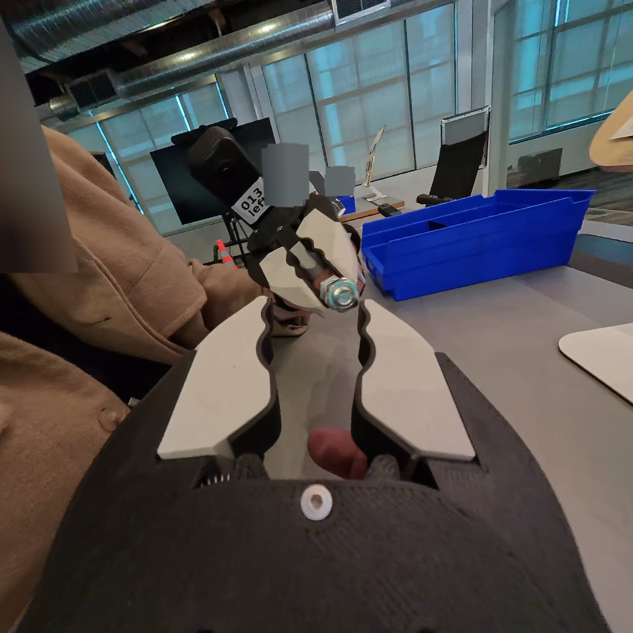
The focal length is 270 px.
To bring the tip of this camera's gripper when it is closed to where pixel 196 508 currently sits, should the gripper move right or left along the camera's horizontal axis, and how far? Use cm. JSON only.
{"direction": "left", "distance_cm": 2.3}

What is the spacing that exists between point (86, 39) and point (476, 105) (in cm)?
507.0

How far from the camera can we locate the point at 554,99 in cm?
406.5

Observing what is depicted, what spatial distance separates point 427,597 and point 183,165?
4.45m

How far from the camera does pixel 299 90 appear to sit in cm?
428.1

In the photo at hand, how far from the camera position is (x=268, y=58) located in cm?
399.3

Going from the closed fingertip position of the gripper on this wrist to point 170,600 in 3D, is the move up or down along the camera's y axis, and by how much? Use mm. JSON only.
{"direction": "down", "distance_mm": 50}

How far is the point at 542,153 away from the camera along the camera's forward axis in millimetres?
4132

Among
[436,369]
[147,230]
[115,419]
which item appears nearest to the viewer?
[436,369]

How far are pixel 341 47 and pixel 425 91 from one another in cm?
146.8

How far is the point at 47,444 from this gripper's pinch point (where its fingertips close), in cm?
20.5

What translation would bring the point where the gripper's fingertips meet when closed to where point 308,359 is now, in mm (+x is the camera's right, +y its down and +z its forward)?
(-11, 64, 201)

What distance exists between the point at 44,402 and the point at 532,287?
537 mm

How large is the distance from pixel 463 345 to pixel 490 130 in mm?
5328

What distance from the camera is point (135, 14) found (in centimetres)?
248.0

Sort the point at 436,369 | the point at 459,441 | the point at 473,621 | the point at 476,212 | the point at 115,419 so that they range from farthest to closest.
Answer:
the point at 476,212
the point at 115,419
the point at 436,369
the point at 459,441
the point at 473,621

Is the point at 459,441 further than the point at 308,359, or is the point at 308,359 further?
the point at 308,359

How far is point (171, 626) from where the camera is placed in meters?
0.04

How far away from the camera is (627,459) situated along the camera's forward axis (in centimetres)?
16.6

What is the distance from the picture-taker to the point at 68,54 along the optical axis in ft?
8.86

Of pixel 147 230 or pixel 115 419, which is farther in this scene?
pixel 147 230

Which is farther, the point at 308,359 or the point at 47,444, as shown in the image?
the point at 308,359

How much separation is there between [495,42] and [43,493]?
600.0cm

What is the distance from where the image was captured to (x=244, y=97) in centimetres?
415.4

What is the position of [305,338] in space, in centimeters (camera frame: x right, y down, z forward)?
(-1.7, 3.2, 39.7)

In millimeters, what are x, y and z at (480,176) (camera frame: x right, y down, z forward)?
(2768, -2356, 4482)

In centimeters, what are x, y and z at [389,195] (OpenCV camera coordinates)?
(130.9, -218.8, 478.3)
